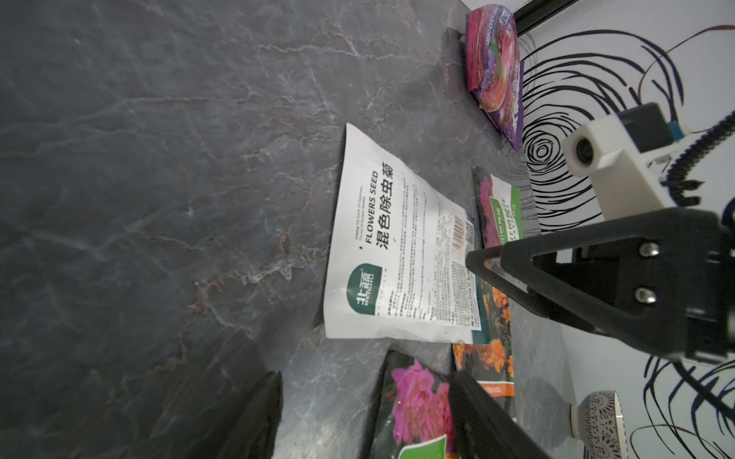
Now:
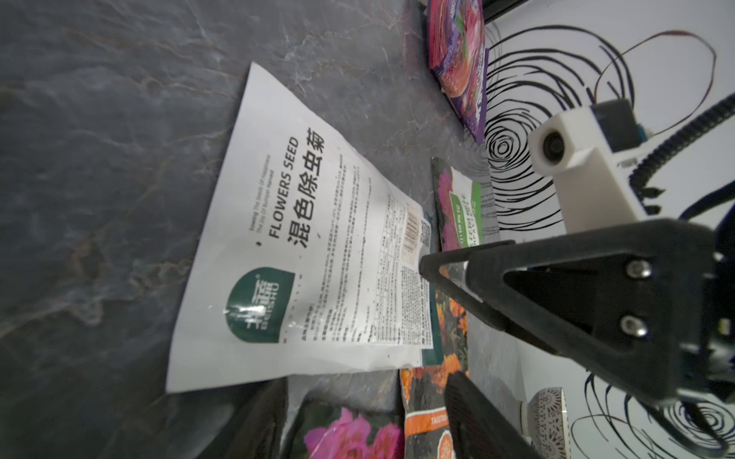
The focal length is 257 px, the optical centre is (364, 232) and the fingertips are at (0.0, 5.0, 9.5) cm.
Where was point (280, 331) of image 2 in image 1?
[375, 307]
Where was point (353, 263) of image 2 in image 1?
[417, 259]
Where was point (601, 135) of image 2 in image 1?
[628, 139]
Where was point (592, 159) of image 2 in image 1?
[621, 160]
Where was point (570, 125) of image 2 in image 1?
[597, 132]
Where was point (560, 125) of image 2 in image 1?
[588, 132]
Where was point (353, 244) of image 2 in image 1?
[416, 245]
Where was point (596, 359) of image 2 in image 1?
[612, 322]
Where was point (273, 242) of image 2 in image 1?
[368, 246]
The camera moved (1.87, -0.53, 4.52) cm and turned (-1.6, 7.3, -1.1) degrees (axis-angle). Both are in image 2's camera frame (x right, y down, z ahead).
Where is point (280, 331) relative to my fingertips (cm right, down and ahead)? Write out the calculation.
Match in image 1: (375, 307)
Lens distortion: small
Corrected for the turn = (375, 307) rotated by (1.6, -7.3, 1.1) degrees = (341, 299)
Disparity in x = 341 − 280 = 61 px
Pixels from centre = 341 − 364 = -23 px
Depth = (focal length × move right − pixels from centre × move ahead) ÷ disparity = (257 × 1.87 − (-23) × 4.52) ÷ 61 = (480.59 − (-103.96)) ÷ 61 = 584.55 ÷ 61 = 9.6 cm
Right of the camera ≈ -3.1 cm
Down from the camera ≈ 3.5 cm
From the fingertips = (right, down, depth) − fingertips = (-3.1, 3.5, 9.6) − (0.0, 5.0, 9.5) = (-3.1, -1.5, 0.1) cm
Between the fingers? maybe
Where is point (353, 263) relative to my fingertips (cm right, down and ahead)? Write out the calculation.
Match in image 1: (417, 259)
Lens distortion: small
Corrected for the turn = (417, 259) rotated by (1.6, -7.3, 1.1) degrees = (383, 252)
Disparity in x = 383 − 353 = 30 px
Pixels from centre = 383 − 364 = 19 px
Depth = (focal length × move right − pixels from centre × move ahead) ÷ disparity = (257 × 1.87 − 19 × 4.52) ÷ 30 = (480.59 − 85.88) ÷ 30 = 394.71 ÷ 30 = 13.2 cm
Right of the camera = (x − centre x) × depth ÷ focal length = (353 − 364) × 13.2 ÷ 257 = -0.6 cm
Down from the camera = (y − centre y) × depth ÷ focal length = (263 − 232) × 13.2 ÷ 257 = 1.6 cm
From the fingertips = (right, down, depth) − fingertips = (-0.6, 1.6, 13.2) − (0.0, 5.0, 9.5) = (-0.6, -3.4, 3.7) cm
Between the fingers? no
